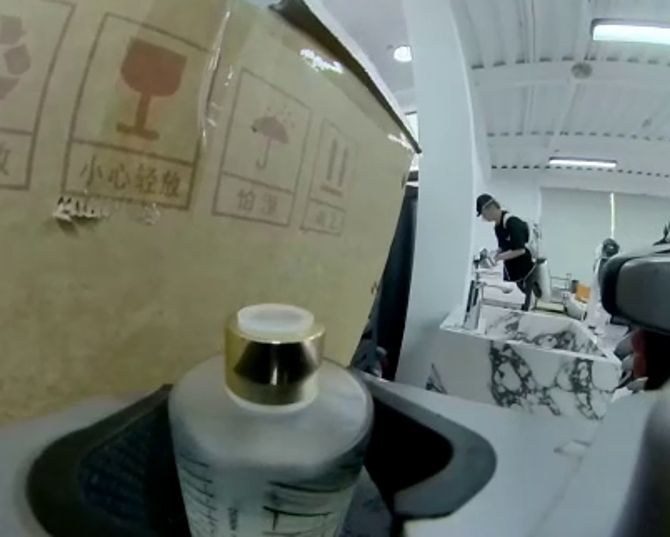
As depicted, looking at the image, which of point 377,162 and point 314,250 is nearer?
point 314,250

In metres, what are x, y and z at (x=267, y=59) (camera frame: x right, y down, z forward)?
(-0.027, -0.103, 0.099)

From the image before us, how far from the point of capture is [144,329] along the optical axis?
87 mm

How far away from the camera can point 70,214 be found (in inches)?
2.11

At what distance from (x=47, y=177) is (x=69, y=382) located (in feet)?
0.276

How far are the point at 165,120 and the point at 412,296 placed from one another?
124.3 centimetres

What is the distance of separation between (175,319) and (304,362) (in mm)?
68

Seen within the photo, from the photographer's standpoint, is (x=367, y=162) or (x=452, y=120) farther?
(x=452, y=120)

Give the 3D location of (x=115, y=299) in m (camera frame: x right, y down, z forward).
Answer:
(-0.085, 0.013, 0.074)

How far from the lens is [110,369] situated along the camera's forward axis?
0.253ft

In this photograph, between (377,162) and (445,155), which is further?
(445,155)

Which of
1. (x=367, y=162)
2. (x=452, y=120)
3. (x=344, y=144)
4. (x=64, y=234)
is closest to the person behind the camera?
(x=64, y=234)

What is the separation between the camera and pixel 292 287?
16.7 cm

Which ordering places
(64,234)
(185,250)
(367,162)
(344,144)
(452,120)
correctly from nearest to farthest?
(64,234) < (185,250) < (344,144) < (367,162) < (452,120)

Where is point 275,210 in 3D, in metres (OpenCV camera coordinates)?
(-0.031, -0.032, 0.133)

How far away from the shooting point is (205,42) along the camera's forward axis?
73 millimetres

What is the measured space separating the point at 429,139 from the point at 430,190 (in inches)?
9.62

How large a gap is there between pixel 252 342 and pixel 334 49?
176 mm

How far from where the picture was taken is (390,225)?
0.294 m

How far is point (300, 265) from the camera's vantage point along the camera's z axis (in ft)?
0.550

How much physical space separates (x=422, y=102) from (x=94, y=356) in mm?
1442

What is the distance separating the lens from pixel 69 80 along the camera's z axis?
0.040m

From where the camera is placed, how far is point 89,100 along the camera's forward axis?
0.048 m
